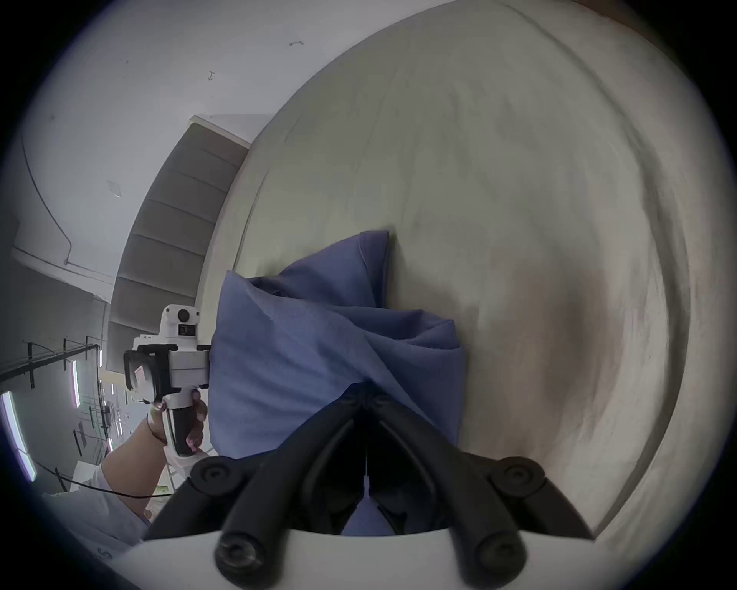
Query: How far is point <302, 212> from me, looking through this camera? Report lengths in centimeters. A rough figure will do. Tell me briefly.
Result: The camera sees point <302, 212> at a depth of 21 cm.
Query: How much distance separates the camera from point <479, 317>? Report lengths in centimeters. A rough figure will do. Tell me briefly.
Result: Point <479, 317> sits 9 cm from the camera.
Query: Find the depth of point <375, 137>. Report lengths in centimeters. A rough figure will do. Tell me briefly.
Result: The camera is separated from point <375, 137> by 17 cm.
Query: what depth is point <397, 183> at
Report lengths in centimeters. A rough figure will do. Tell me briefly.
Result: The camera is separated from point <397, 183> by 14 cm.
Query: Work out how far point <522, 345> is from point <397, 183>. Report lengths in centimeters. A rough figure will do. Tell me briefly.
Result: The segment joining point <522, 345> and point <397, 183> has a length of 12 cm.
Query: What's the depth to point <465, 125>? Report lengths in centimeters. A rough figure will do. Tell me briefly.
Result: Point <465, 125> sits 11 cm from the camera.
Query: Find the depth of point <522, 345>. Report lengths in centimeters. A rough figure will do. Tell me briefly.
Result: Seen from the camera, point <522, 345> lies at a depth of 8 cm.
